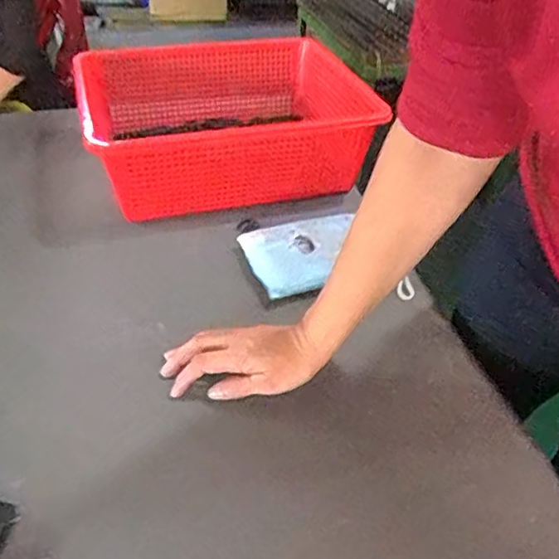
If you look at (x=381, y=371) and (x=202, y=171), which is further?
(x=202, y=171)

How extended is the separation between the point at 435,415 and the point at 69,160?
68.7 centimetres

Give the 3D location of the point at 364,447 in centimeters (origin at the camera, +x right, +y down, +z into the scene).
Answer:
(7.3, 14.4, 49.1)

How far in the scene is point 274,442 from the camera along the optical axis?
486 mm

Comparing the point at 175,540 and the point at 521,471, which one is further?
the point at 521,471

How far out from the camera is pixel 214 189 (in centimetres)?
74.6

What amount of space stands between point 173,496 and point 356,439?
160mm

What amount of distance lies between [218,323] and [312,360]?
158 millimetres

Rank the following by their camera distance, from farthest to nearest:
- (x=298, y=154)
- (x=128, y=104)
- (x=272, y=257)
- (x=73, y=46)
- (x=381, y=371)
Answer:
(x=73, y=46) > (x=128, y=104) > (x=298, y=154) > (x=272, y=257) > (x=381, y=371)

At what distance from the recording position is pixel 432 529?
446mm

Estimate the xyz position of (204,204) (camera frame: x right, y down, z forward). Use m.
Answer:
(-0.100, -0.100, 0.763)

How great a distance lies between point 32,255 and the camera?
70.2 cm

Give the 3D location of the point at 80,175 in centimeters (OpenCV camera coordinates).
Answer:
(-30.5, -16.0, 87.9)

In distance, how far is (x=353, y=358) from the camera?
564 millimetres

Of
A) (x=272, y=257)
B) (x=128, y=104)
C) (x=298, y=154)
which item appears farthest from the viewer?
(x=128, y=104)

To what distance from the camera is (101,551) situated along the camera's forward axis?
0.423m

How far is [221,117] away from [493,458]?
2.353ft

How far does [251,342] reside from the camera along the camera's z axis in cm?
52.2

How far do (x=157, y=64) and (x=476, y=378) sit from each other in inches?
27.80

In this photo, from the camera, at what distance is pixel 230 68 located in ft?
3.244

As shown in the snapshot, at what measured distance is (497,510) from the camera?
1.499ft

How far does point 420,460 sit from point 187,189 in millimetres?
437
